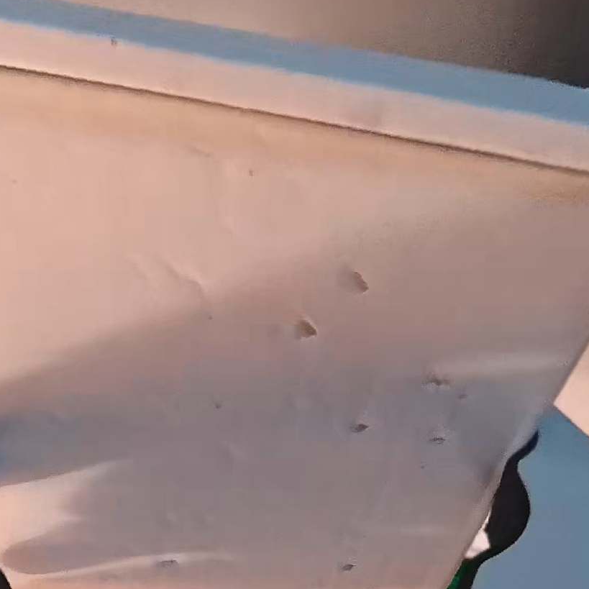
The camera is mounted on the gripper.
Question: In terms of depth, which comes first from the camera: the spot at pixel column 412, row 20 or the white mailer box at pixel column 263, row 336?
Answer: the white mailer box at pixel column 263, row 336

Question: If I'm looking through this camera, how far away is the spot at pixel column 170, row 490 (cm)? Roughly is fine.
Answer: 10 centimetres

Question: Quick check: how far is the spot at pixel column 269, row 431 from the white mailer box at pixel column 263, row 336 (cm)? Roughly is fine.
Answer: 2 centimetres

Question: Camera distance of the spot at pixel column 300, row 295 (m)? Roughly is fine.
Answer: 0.09 metres

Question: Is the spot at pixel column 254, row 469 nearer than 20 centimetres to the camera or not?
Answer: yes

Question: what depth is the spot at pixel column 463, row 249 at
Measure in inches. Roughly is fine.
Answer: 3 inches

